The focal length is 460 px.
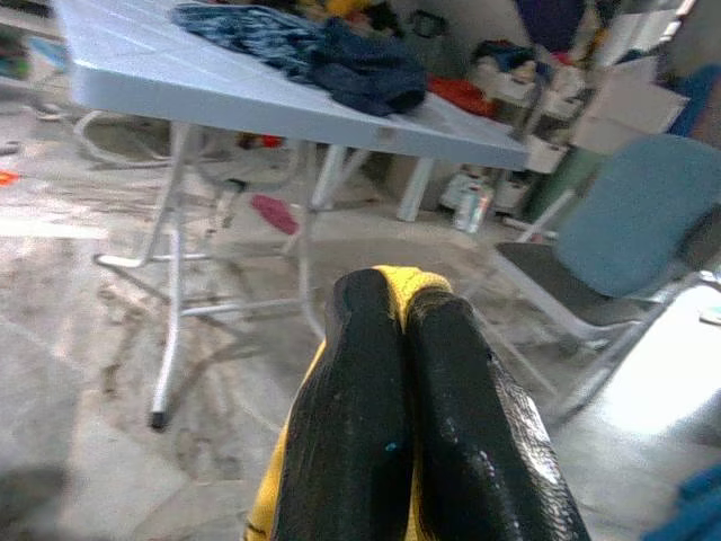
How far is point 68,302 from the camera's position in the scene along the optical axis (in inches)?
43.68

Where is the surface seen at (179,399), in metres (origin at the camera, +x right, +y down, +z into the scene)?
(-0.391, 0.281, 0.986)

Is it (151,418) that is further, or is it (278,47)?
(151,418)

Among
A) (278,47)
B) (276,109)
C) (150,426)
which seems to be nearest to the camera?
(276,109)

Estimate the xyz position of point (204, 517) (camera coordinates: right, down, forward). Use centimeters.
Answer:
(-28.2, 44.9, 82.3)

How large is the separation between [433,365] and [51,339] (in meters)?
1.18

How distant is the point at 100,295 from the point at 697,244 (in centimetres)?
146.6

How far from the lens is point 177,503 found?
0.83 m

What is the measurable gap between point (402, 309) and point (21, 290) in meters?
1.30

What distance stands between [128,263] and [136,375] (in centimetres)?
39.7

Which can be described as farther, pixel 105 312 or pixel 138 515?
pixel 105 312

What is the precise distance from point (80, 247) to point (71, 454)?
65.2cm

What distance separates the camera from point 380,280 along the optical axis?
90mm

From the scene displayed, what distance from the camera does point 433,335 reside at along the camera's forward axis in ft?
0.24

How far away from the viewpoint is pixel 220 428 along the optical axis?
37.91 inches

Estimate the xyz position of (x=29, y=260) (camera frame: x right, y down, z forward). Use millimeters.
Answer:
(-858, -21, 1184)

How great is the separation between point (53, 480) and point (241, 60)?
2.562 feet

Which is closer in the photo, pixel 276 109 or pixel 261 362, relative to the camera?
pixel 276 109

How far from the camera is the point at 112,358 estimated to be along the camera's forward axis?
1.01 meters

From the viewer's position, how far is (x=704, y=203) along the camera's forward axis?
1.07m

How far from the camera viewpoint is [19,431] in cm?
84.8

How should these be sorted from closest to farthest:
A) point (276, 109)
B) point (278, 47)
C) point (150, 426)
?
point (276, 109), point (278, 47), point (150, 426)

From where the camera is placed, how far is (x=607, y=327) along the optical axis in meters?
1.08
